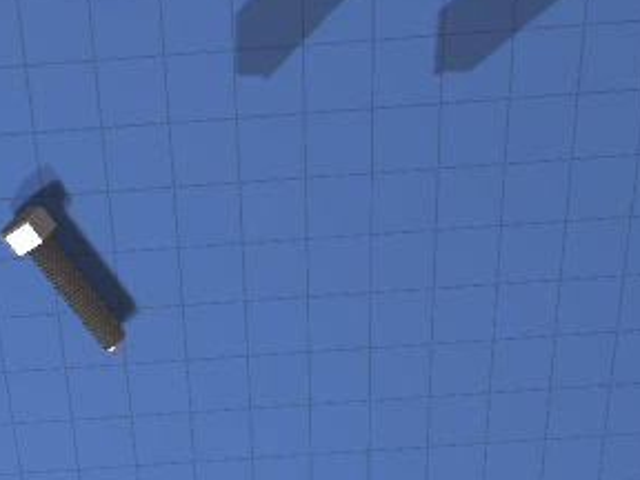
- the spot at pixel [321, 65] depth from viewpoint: 15.6 centimetres
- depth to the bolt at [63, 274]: 15.6 centimetres
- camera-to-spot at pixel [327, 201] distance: 16.7 centimetres
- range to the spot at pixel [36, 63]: 14.5 centimetres
